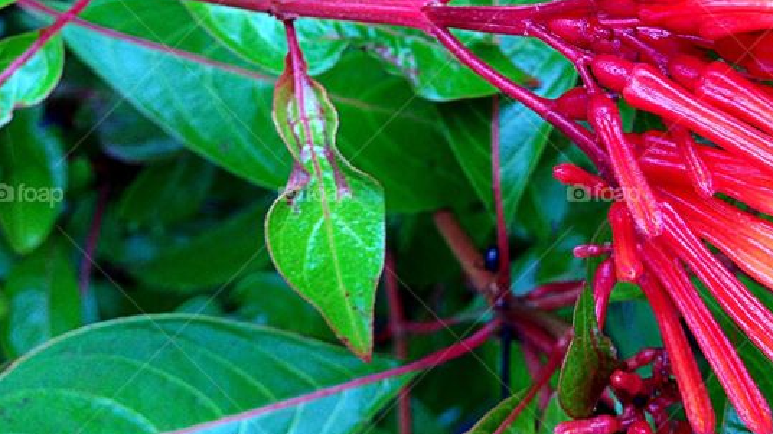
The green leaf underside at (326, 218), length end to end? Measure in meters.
Looks like 0.022 meters.
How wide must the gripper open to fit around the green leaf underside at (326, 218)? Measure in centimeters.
Maybe 0.9 centimeters.
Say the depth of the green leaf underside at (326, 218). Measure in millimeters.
Estimated at 129 millimeters.
